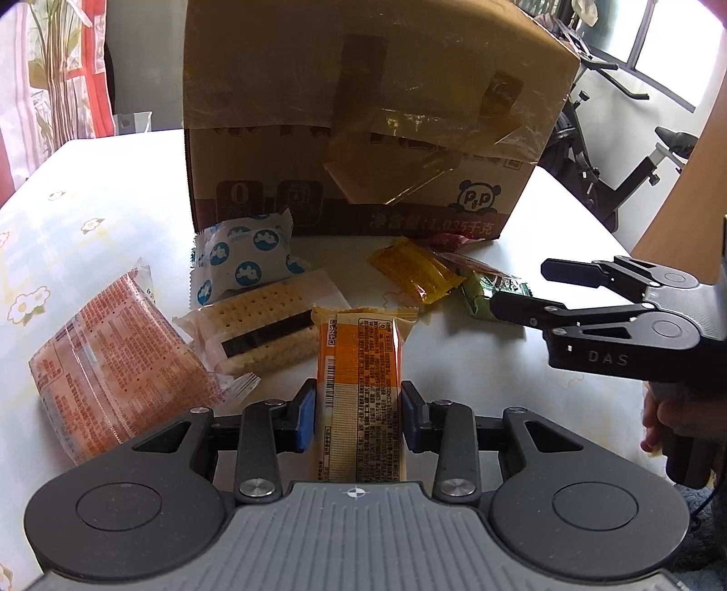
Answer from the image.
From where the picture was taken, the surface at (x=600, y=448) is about 2.5 in away.
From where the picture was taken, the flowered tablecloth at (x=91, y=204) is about 10.3 in away.
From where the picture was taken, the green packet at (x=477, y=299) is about 9.6 in away.
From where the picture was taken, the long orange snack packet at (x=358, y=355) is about 5.8 in away.
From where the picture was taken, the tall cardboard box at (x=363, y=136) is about 8.3 in away.
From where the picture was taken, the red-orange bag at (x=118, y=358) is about 4.9 in away.
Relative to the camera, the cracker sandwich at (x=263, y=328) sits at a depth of 7.3 in.
